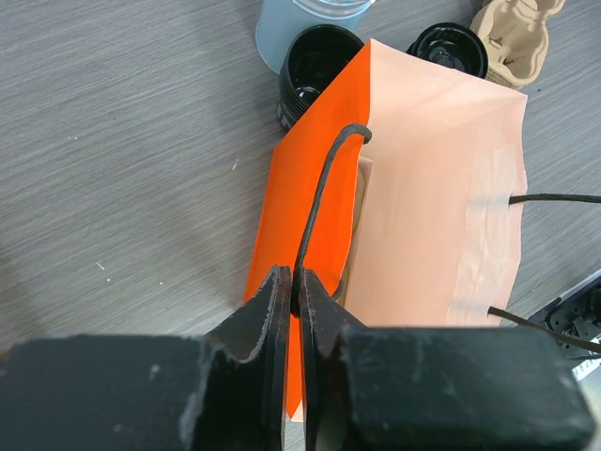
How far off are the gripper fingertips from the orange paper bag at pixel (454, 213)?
17.7 cm
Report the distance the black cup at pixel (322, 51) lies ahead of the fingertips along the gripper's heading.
29.5 cm
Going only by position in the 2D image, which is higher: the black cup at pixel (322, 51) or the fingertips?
the black cup at pixel (322, 51)
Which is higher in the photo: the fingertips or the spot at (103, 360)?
the fingertips
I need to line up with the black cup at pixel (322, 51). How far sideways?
right: 2.7 cm
